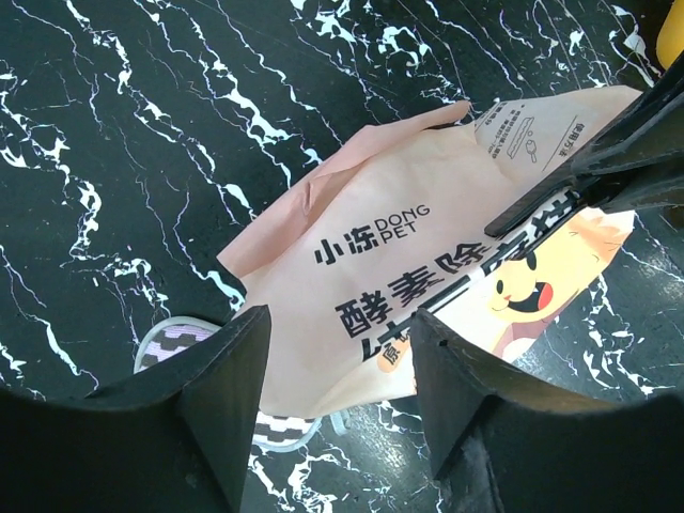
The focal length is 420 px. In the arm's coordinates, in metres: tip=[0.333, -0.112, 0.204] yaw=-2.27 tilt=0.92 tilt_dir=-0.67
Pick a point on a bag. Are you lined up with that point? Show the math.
Bag: at (369, 241)
Spot straight below the gripper: (342, 306)
Gap right in the picture: about 0.012 m
Gap up in the picture: about 0.032 m
Picture right, in the arm's axes = (cos(yaw), sin(yaw)) = (cos(-2.27), sin(-2.27)) = (-0.644, -0.765)
Picture up, in the arm's axes = (-sin(yaw), cos(yaw)) = (0.765, -0.644)
Move = gap right * picture right + gap up * picture up = 0.012 * (-0.644, -0.765) + 0.032 * (0.765, -0.644) = (0.017, -0.030) m
Goal = tip + move = (0.333, -0.112) + (0.017, -0.030) = (0.350, -0.142) m
Distance to move = sqrt(0.017^2 + (-0.030)^2) = 0.034 m
Lined up (within 0.02 m)? 0.034 >= 0.02, so no
